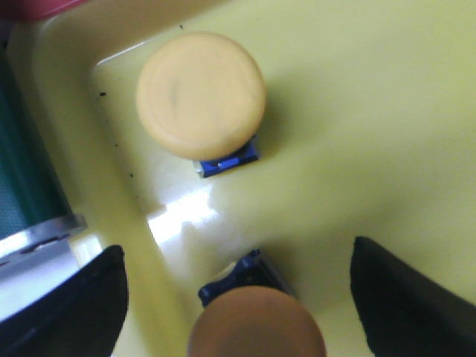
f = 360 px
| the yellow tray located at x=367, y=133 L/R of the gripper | right |
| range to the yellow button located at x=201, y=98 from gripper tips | 5.6 cm |
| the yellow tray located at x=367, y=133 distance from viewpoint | 17.9 cm |
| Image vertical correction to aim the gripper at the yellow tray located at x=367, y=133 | up |
